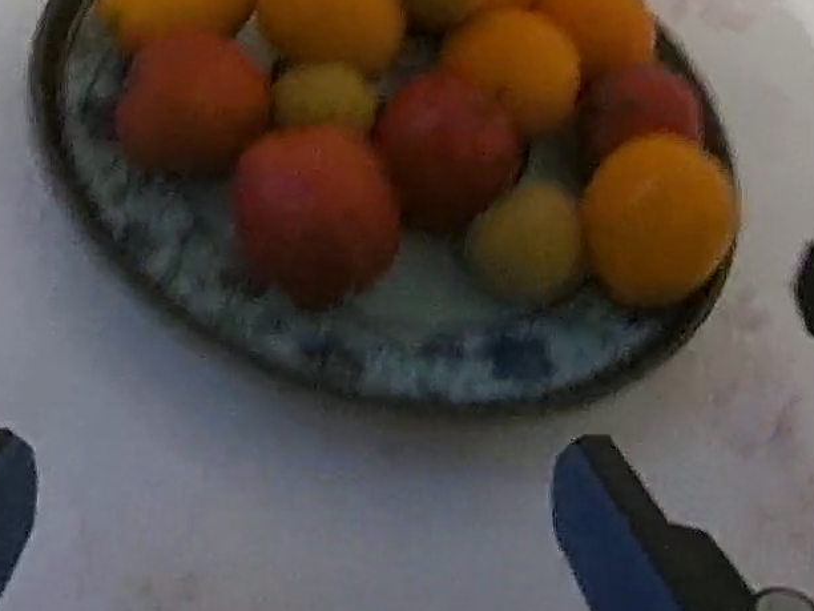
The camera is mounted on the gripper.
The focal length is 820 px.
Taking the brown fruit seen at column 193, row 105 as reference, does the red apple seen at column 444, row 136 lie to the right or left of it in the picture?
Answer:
Right
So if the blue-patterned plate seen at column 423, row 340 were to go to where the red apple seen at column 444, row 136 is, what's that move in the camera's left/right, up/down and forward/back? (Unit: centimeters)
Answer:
0.4 cm right, 4.1 cm up, 0.1 cm back
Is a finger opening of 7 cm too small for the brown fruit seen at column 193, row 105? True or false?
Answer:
False
